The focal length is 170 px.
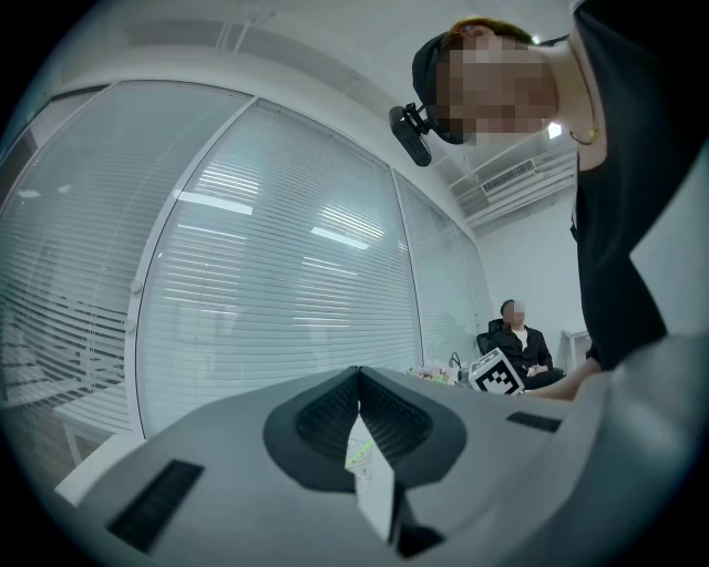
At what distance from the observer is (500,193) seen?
5.913 feet

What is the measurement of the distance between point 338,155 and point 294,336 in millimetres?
982

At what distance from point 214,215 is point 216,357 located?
40.6cm

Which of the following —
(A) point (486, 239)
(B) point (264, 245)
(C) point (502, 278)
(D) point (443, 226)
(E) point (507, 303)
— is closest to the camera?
(B) point (264, 245)

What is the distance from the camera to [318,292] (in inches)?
22.14

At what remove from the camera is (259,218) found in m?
0.49

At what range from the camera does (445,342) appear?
38.72 inches

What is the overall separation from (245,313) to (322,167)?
0.75 m

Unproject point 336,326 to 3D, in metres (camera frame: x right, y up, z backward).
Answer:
(-0.068, -0.152, -0.572)

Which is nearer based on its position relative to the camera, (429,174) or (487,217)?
(429,174)

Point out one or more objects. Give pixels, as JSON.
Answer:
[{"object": "seated person", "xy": [516, 346]}]

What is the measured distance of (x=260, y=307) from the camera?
0.44 m

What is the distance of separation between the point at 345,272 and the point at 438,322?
0.71 metres

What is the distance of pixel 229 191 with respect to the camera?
0.44 meters

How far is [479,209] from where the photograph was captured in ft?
7.78

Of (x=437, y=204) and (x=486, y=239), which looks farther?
(x=486, y=239)

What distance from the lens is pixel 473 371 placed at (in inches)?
8.23

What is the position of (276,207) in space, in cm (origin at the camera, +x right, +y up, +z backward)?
(-28.3, 26.9, -53.5)
